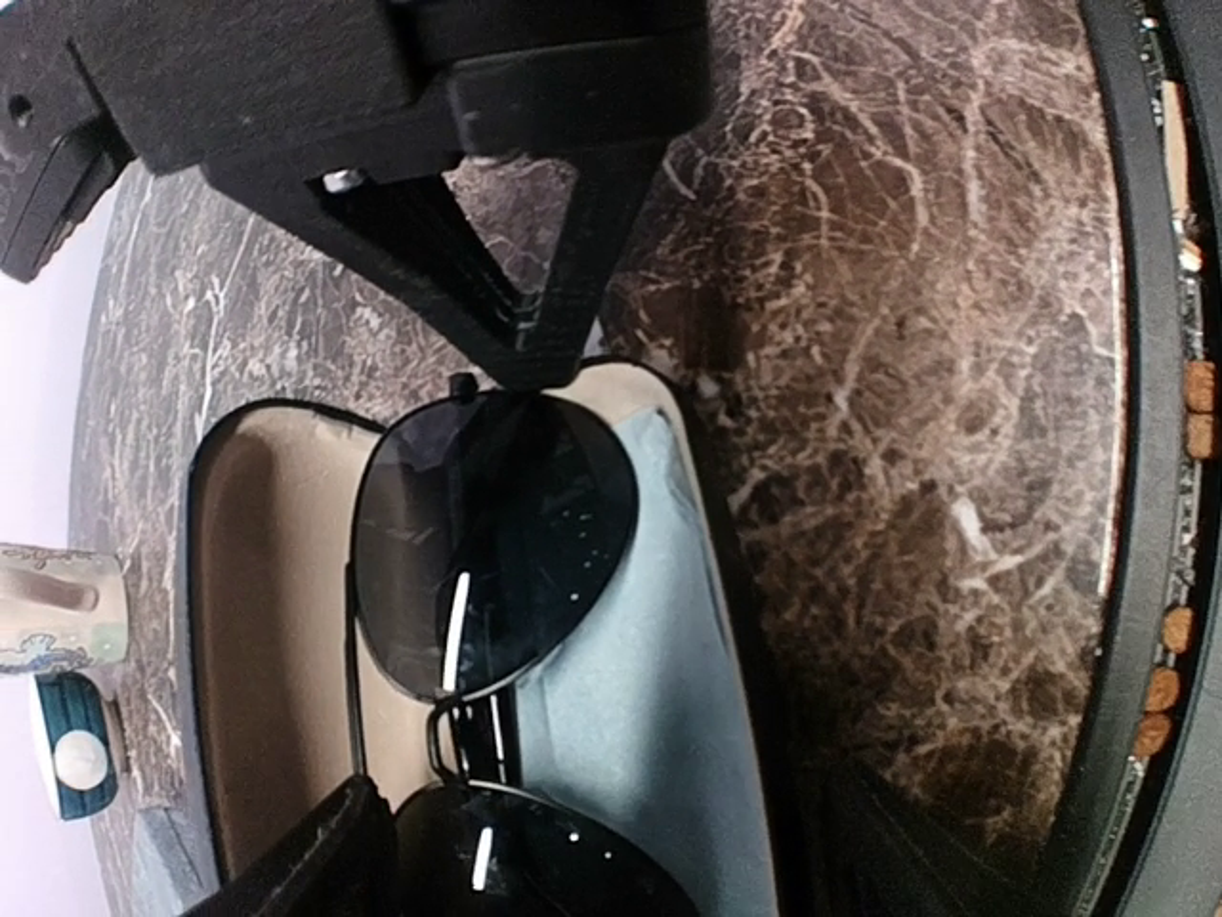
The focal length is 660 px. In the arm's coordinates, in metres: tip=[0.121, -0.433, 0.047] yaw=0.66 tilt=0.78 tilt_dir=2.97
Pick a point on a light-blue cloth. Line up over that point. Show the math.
Light-blue cloth: pixel (634, 725)
Spot straight below the gripper: (669, 773)
Gap right in the picture ~ -0.007 m
Gap up in the picture ~ 0.009 m
Picture right, in the arm's axes = (cos(yaw), sin(yaw)) = (cos(0.66), sin(0.66)) = (0.790, 0.613)
Picture up, in the arm's axes = (-sin(yaw), cos(yaw)) = (-0.613, 0.790)
Move = gap right * picture right + gap up * picture up = -0.007 * (0.790, 0.613) + 0.009 * (-0.613, 0.790) = (-0.011, 0.003) m
Goal = tip + move = (0.121, -0.433) + (-0.011, 0.003) = (0.110, -0.430) m
Distance to move = sqrt((-0.011)**2 + 0.003**2) = 0.011 m
Lined up before moving (within 0.02 m)? 0.011 < 0.02, so yes
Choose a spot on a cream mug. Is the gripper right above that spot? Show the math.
Cream mug: pixel (62, 597)
Spot straight below the gripper: (669, 773)
Gap right in the picture ~ -0.387 m
Gap up in the picture ~ 0.004 m
Picture right, in the arm's axes = (cos(yaw), sin(yaw)) = (cos(0.66), sin(0.66)) = (0.790, 0.613)
Picture up, in the arm's axes = (-sin(yaw), cos(yaw)) = (-0.613, 0.790)
Move = gap right * picture right + gap up * picture up = -0.387 * (0.790, 0.613) + 0.004 * (-0.613, 0.790) = (-0.308, -0.234) m
Goal = tip + move = (0.121, -0.433) + (-0.308, -0.234) = (-0.187, -0.667) m
Distance to move = sqrt((-0.308)**2 + (-0.234)**2) = 0.387 m
Lined up (within 0.02 m)? 0.387 >= 0.02, so no
